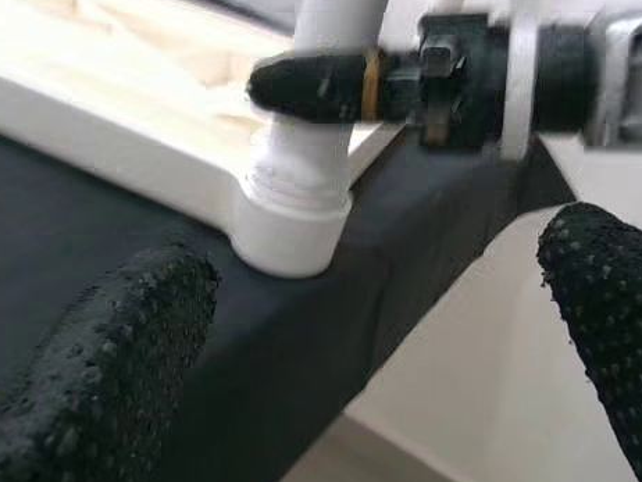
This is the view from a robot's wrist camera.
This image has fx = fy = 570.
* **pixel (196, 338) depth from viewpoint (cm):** 10
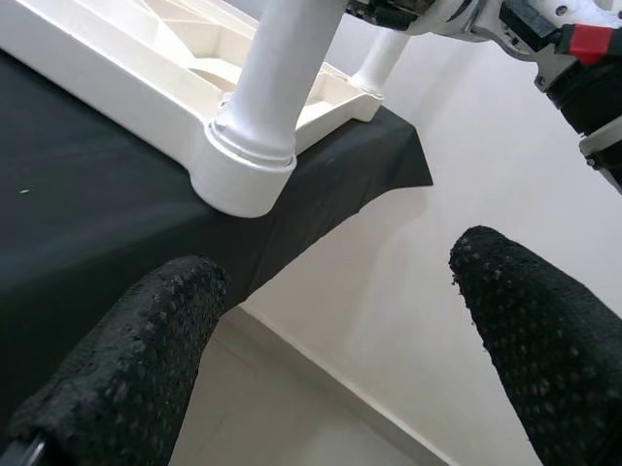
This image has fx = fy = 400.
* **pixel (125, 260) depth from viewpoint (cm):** 19
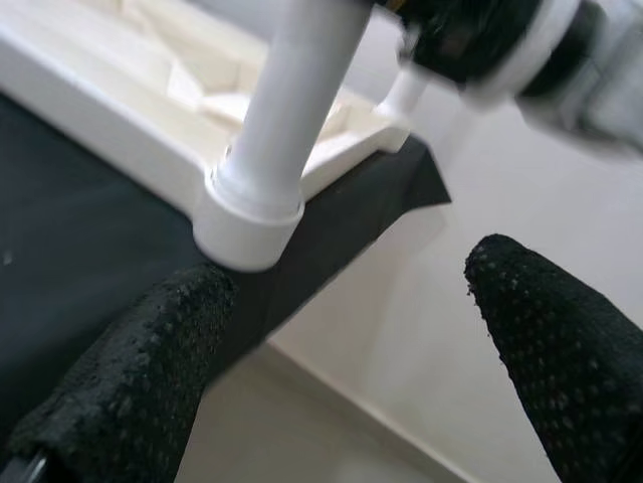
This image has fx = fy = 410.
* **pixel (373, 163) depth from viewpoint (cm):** 48
